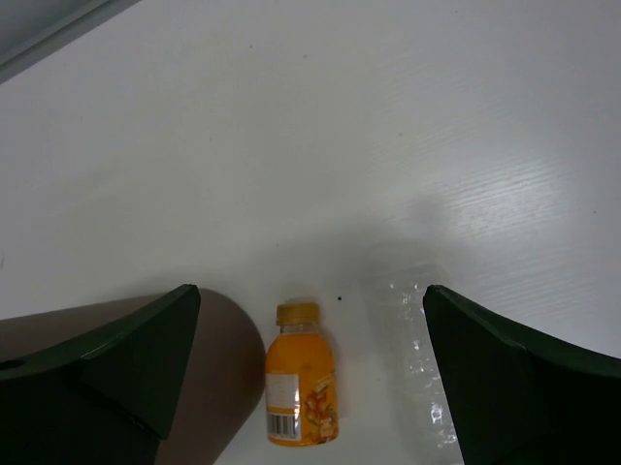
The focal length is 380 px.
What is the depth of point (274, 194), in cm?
37.7
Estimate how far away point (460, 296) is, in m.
0.13
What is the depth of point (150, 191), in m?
0.42
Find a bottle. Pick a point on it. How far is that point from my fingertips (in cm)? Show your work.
Where the fingertips would meet: at (310, 292), depth: about 14.9 cm
Bottle: at (301, 383), depth: about 30.8 cm
Ahead = object depth - fingertip depth = 30.8 - 14.9 = 15.9 cm
Right of the fingertips: about -1.0 cm
Down from the fingertips: about 9.7 cm
Distance = sqrt(ahead^2 + right^2 + down^2) = sqrt(15.9^2 + (-1.0)^2 + 9.7^2) = 18.7 cm
